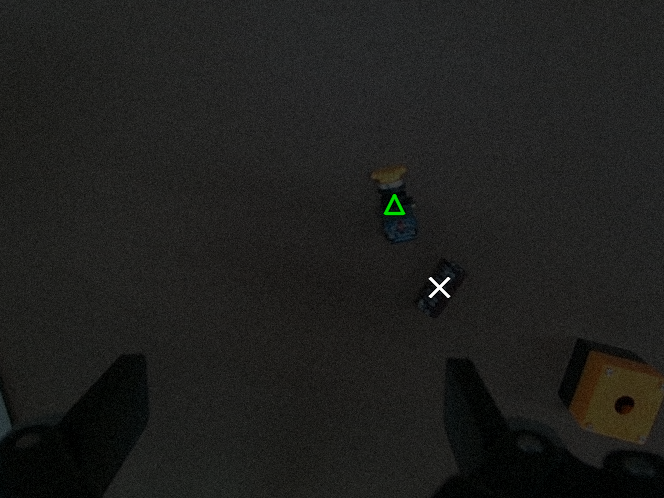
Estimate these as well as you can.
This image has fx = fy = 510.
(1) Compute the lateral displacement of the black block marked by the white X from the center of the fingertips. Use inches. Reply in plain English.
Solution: Measured sideways from the fingers, the position of the black block marked by the white X is 5.1 in to the right.
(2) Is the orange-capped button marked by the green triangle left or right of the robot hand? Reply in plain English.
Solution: The orange-capped button marked by the green triangle is positioned to the gripper's right.
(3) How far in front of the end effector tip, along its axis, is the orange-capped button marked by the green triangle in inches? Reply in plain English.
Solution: Measured along the approach axis, the fingertips are short of the orange-capped button marked by the green triangle by 15.1 in.
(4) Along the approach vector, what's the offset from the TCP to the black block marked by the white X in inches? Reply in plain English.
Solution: The fingertips would draw even with the black block marked by the white X after a forward move of 15.1 in.
